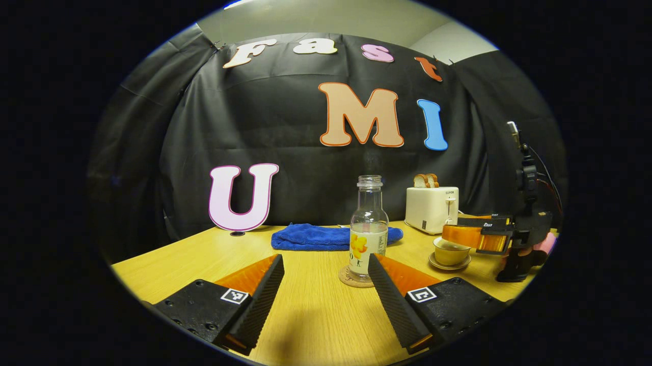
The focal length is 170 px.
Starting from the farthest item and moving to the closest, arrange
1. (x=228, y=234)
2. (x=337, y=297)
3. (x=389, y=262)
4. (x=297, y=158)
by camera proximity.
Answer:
(x=297, y=158) > (x=228, y=234) > (x=337, y=297) > (x=389, y=262)

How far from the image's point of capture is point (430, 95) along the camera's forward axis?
59.6 centimetres

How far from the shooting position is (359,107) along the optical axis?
0.567 m

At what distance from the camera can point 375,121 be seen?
1.902 feet

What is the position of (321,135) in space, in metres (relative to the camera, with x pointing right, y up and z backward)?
(-0.016, 0.205, -0.569)

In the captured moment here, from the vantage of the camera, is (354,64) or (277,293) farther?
(354,64)

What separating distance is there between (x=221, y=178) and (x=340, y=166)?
17.52 inches

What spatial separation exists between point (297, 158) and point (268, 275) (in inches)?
20.20

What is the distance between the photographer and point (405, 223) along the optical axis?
564 mm

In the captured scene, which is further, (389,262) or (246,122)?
(246,122)

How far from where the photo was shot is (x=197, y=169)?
48.7cm

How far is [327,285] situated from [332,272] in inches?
1.72

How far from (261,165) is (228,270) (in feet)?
1.398

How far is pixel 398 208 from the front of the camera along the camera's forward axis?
0.621 meters

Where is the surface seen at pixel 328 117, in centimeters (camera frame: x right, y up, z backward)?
(1.2, 28.8, -56.1)

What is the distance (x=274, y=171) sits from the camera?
56.5 cm

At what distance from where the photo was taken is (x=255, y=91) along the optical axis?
0.523m
